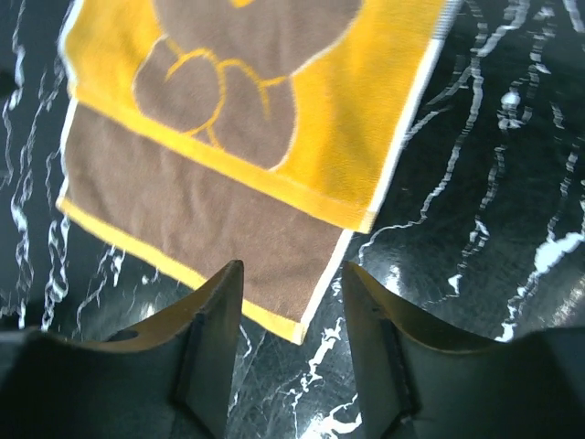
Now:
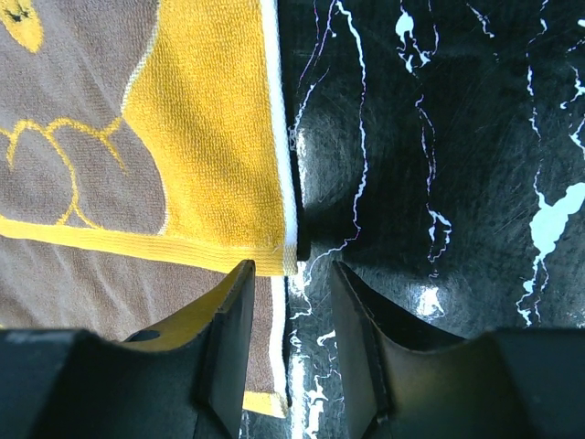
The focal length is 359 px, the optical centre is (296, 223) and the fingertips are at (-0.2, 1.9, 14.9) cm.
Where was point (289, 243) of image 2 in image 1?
[371, 210]
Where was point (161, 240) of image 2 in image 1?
[269, 175]
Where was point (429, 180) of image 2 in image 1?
[484, 200]
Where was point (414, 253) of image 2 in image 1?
[454, 246]
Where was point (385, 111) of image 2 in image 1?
[474, 146]
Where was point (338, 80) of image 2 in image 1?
[453, 115]
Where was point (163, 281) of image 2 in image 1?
[250, 207]
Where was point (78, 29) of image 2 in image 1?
[292, 7]
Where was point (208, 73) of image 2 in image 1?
[369, 76]
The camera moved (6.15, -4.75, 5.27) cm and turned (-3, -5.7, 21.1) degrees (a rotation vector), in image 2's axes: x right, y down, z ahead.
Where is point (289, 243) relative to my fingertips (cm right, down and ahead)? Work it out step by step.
Same point in image 1: (371, 210)
Lens distortion: small
Corrected for the turn = (371, 210) rotated by (3, 5.7, -21.1) degrees = (395, 157)
Disparity in x = 395 - 289 = 106 px
Pixels from centre = 395 - 296 = 99 px
Depth = (focal length * move right - pixels from centre * move ahead) / disparity = (359 * 6.15 - 99 * 5.27) / 106 = (2207.85 - 521.73) / 106 = 1686.12 / 106 = 15.9 cm
Right of the camera = (x - centre x) * depth / focal length = (289 - 296) * 15.9 / 359 = -0.3 cm
Down from the camera = (y - centre y) * depth / focal length = (243 - 223) * 15.9 / 359 = 0.9 cm
Offset = (right, down, depth) - fingertips = (-0.3, 0.9, 15.9) - (-0.2, 1.9, 14.9) = (-0.1, -1.0, 1.0) cm
Would the fingertips close on that exact spot? maybe
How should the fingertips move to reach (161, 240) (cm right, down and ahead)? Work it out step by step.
Same point in image 1: (269, 175)
Lens distortion: small
Corrected for the turn = (269, 175) rotated by (3, 5.7, -21.1) degrees = (285, 163)
Disparity in x = 285 - 161 = 124 px
Pixels from centre = 285 - 296 = -11 px
Depth = (focal length * move right - pixels from centre * move ahead) / disparity = (359 * 6.15 - (-11) * 5.27) / 124 = (2207.85 - (-57.97)) / 124 = 2265.82 / 124 = 18.3 cm
Right of the camera = (x - centre x) * depth / focal length = (161 - 296) * 18.3 / 359 = -6.9 cm
Down from the camera = (y - centre y) * depth / focal length = (240 - 223) * 18.3 / 359 = 0.9 cm
Offset = (right, down, depth) - fingertips = (-6.9, 0.9, 18.3) - (-0.2, 1.9, 14.9) = (-6.7, -1.0, 3.4) cm
Would the fingertips close on that exact spot? no
